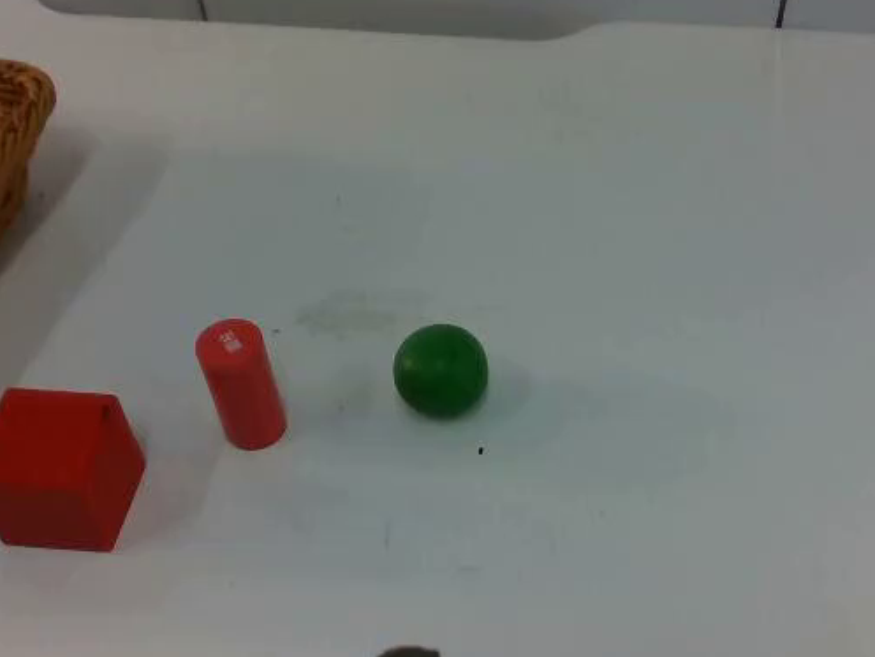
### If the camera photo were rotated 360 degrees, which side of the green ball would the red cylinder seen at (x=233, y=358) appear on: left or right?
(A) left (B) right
(A) left

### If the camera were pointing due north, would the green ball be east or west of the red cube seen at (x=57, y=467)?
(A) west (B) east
(B) east

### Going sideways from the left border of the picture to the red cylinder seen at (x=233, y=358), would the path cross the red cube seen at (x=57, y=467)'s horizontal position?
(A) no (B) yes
(B) yes

